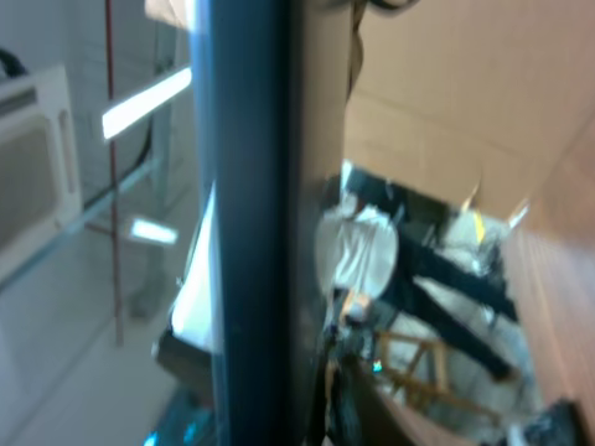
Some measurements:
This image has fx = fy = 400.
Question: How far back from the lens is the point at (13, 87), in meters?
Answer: 2.10 meters

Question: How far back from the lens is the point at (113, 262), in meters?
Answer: 4.30 meters

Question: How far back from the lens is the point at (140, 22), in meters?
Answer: 3.45 meters

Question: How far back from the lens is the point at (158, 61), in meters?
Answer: 3.71 meters

